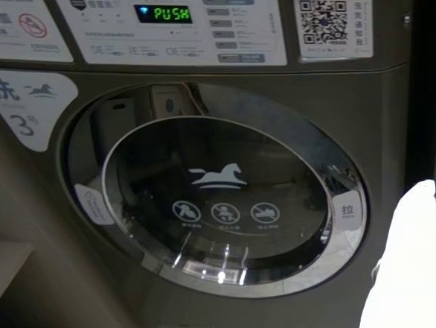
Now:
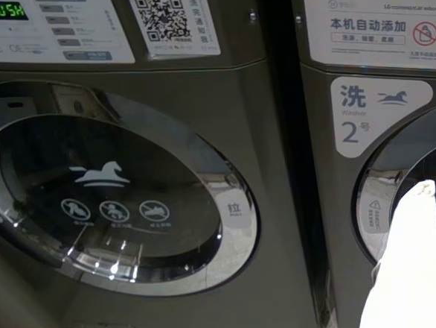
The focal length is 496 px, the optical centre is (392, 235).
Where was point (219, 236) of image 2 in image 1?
[324, 238]
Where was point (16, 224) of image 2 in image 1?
[123, 226]
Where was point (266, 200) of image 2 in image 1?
[378, 202]
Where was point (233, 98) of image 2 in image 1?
[372, 100]
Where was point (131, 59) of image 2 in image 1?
[283, 61]
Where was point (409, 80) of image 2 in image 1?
out of view
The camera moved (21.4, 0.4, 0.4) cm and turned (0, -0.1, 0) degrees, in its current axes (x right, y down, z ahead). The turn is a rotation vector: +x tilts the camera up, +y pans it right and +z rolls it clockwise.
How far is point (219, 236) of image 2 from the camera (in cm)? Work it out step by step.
Match in image 1: (324, 238)
Lens distortion: small
With the camera's turn undone = (324, 238) rotated by (0, 0.1, 0) degrees = (325, 238)
Shift in x = 325 − 219 = 106 px
Pixels from centre = 325 − 392 = -67 px
Depth = (focal length × move right − pixels from centre × move ahead) ÷ shift = (496 × 21.4 − (-67) × 0.4) ÷ 106 = (10614.4 − (-26.8)) ÷ 106 = 10641.2 ÷ 106 = 100.4 cm
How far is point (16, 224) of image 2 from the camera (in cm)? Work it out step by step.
Match in image 1: (123, 226)
Lens distortion: too large to triangulate
Depth by eye ≈ 96.2 cm
